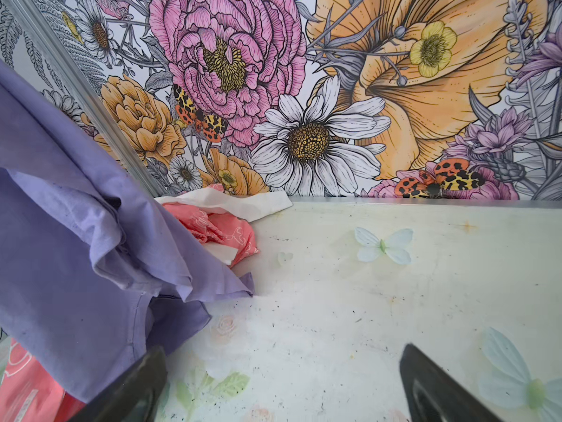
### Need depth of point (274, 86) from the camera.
19.4 in.

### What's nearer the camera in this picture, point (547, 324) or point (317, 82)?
Point (547, 324).

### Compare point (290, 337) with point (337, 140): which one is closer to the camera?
Point (290, 337).

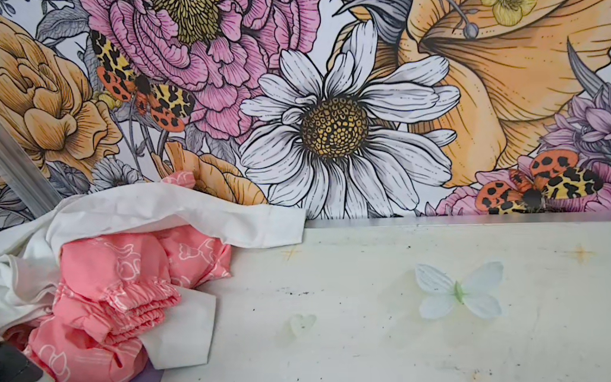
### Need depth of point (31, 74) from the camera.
28.5 in.

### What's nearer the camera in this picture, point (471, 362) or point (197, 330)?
Point (471, 362).

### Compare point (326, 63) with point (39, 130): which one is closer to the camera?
Point (326, 63).

